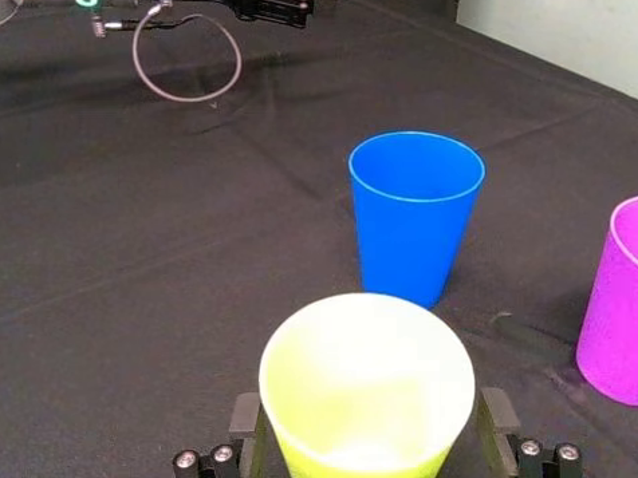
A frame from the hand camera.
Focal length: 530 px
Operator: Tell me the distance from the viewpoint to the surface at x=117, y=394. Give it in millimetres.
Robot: About 251 mm from the camera.
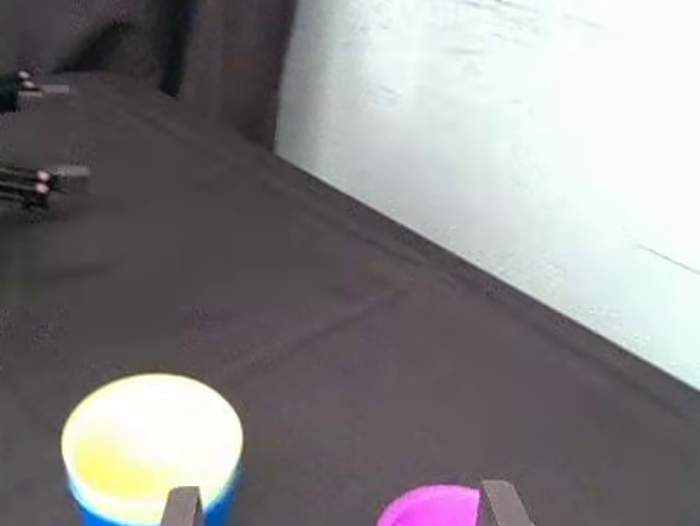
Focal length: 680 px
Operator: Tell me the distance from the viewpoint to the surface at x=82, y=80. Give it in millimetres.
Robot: About 842 mm from the camera.
